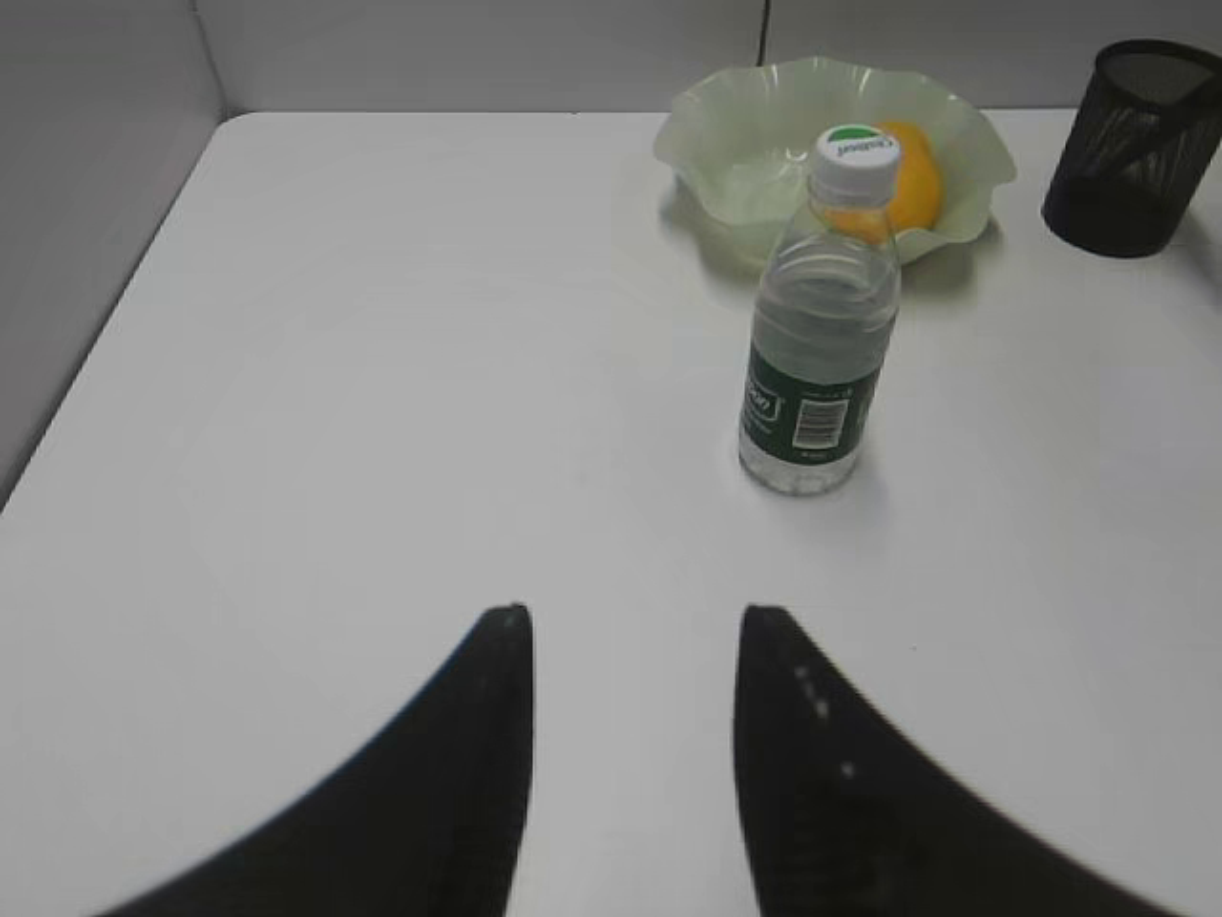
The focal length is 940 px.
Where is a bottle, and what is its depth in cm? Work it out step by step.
Position in the image: (829, 287)
Opposite edges: (758, 292), (891, 326)
Size in pixels = √((891 - 758)² + (326 - 292)²) = 137 px
Actual size ≈ 5.5 cm
Depth = focal length × actual size / size in pixels = 940 × 5.5 / 137 = 37.7 cm
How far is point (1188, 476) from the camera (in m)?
0.455
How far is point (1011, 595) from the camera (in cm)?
40.7
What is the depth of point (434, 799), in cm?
7.6
